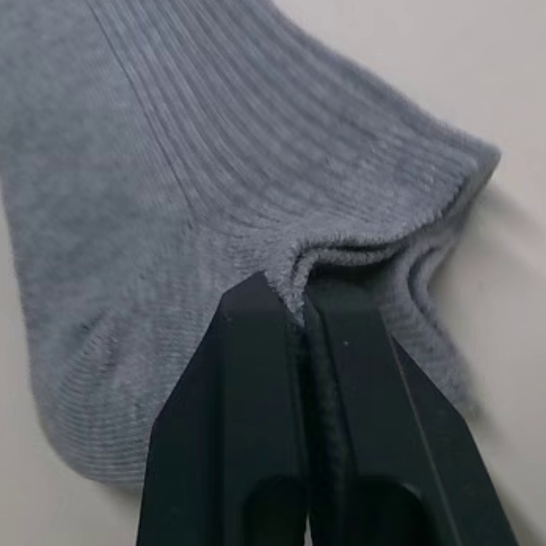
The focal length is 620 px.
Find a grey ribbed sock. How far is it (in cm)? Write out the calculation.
Position in the image: (187, 146)
Opposite edges: (4, 198), (399, 95)
Apparent size = sqrt((399 - 4)^2 + (198 - 95)^2) = 408 px
True size: about 9.4 cm
Depth = focal length * true size / apparent size = 620 * 9.4 / 408 = 14.3 cm
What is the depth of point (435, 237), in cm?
10.9
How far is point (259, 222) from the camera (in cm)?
11.9
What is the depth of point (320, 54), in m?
0.137
